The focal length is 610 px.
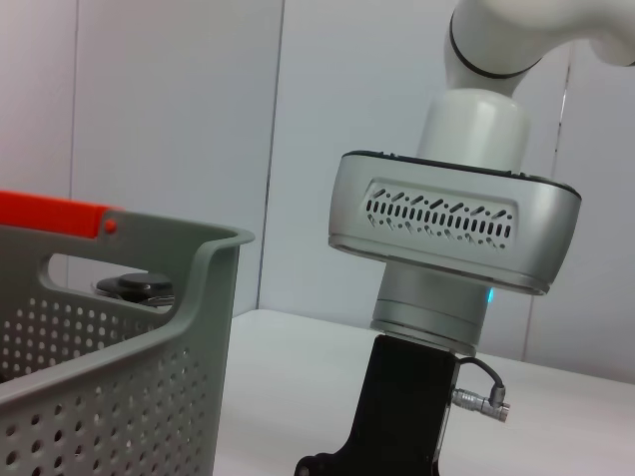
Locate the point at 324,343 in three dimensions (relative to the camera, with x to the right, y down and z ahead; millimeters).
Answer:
(10, 135, 775)

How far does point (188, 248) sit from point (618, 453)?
1.412 ft

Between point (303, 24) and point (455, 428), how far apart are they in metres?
0.567

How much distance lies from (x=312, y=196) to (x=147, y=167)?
0.294m

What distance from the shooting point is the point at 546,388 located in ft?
2.288

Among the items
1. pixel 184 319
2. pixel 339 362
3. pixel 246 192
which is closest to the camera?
pixel 184 319

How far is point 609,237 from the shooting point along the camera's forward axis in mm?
763

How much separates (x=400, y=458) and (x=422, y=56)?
60.7cm

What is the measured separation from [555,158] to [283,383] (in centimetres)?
44.4

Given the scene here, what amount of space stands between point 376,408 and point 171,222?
172 mm

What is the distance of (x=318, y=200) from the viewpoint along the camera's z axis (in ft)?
2.858

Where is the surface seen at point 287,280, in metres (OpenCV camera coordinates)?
(-0.045, 0.064, 0.901)

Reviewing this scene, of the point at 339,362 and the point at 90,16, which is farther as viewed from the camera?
the point at 339,362

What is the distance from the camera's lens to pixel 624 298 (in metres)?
0.764

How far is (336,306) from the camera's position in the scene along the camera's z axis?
2.897 ft

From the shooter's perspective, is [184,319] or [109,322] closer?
[184,319]

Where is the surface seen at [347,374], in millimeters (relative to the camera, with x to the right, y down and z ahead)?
(34, 151, 672)

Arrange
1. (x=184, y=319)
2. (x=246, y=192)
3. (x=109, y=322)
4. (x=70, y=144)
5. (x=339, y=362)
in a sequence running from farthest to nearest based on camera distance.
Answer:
(x=246, y=192) → (x=339, y=362) → (x=70, y=144) → (x=109, y=322) → (x=184, y=319)

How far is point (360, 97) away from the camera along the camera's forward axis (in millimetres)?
834

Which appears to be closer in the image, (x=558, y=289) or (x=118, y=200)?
(x=118, y=200)

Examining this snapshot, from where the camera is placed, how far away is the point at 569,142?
76.6cm

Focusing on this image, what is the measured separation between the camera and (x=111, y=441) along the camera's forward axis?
25.1 centimetres

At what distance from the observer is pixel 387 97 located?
82.4 centimetres
